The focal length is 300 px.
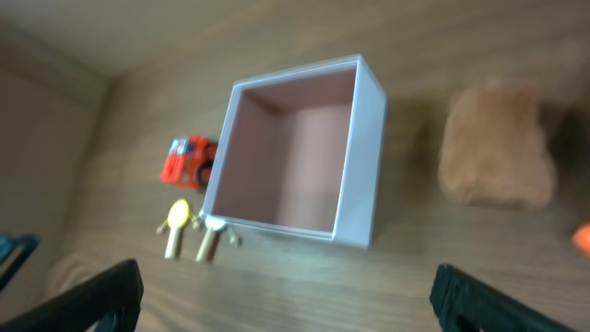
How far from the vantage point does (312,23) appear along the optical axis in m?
0.515

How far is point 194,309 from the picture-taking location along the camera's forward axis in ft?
1.515

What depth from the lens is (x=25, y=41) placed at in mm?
845

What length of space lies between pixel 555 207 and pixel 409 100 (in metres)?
0.183

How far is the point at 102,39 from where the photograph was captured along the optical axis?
813mm

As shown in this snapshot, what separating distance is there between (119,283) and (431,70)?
0.392 m

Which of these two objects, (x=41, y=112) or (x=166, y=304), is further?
(x=41, y=112)

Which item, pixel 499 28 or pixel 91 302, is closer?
pixel 91 302

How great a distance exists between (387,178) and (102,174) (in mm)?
749

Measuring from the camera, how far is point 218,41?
26.30 inches

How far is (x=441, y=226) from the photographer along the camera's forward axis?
0.310m

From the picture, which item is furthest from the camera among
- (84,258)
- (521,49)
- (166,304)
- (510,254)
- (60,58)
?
(60,58)

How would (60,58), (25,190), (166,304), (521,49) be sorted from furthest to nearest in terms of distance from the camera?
(60,58) → (25,190) → (166,304) → (521,49)

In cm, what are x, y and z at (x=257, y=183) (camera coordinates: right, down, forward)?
(-5.1, 2.7, 44.4)

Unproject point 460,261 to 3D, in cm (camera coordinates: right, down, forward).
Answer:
(16.5, 9.5, 29.1)

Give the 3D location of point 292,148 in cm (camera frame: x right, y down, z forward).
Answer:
(0.1, -2.5, 45.0)

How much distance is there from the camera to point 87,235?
0.729m

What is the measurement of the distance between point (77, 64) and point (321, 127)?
914 millimetres

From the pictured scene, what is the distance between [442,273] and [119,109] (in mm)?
959

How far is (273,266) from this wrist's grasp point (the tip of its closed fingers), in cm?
32.9

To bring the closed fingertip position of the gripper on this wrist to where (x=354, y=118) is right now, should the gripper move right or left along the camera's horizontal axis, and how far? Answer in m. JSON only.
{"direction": "right", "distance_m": 0.063}

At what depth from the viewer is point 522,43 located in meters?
0.321

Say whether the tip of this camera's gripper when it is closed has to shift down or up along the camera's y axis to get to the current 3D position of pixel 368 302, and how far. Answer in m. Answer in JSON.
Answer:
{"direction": "down", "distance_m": 0.116}

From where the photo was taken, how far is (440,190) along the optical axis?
0.321 metres

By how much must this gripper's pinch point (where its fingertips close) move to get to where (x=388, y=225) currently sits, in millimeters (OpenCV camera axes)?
(110, 34, 245)

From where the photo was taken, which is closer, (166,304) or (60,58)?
(166,304)

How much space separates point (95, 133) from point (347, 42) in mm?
818
